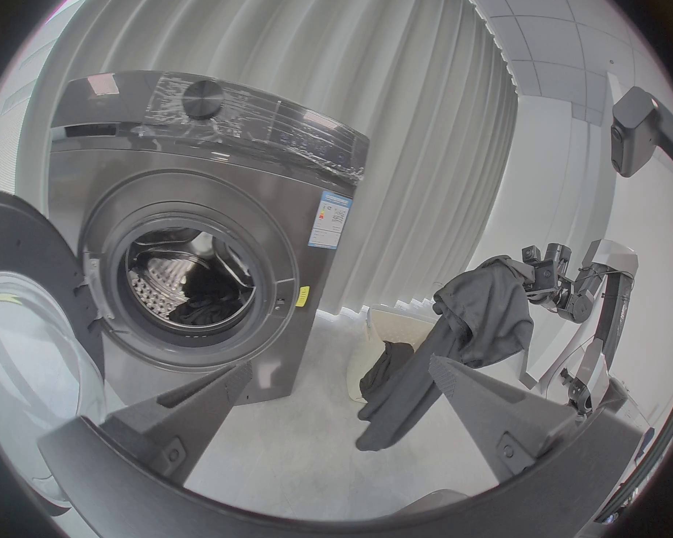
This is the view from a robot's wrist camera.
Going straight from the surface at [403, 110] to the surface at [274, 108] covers 85.7 cm.
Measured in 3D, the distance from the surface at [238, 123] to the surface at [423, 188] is 109.4 cm.
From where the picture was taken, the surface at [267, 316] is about 41.0 cm away.
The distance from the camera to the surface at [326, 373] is 78.1 cm.
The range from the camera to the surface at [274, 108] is 22.3 cm.
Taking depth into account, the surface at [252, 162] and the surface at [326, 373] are 82.6 cm apart.
